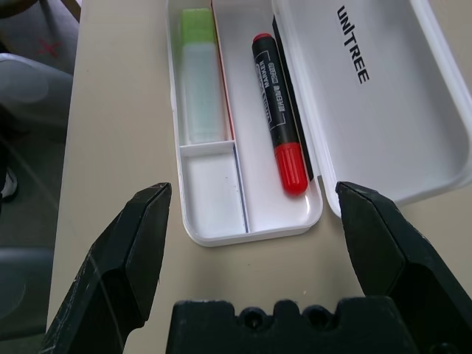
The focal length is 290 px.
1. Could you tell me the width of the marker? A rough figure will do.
That'd be about 17 mm.
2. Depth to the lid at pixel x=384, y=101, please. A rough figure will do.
It's roughly 148 mm from the lens.
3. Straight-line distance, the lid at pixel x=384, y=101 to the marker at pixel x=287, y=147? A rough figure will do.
approx 63 mm
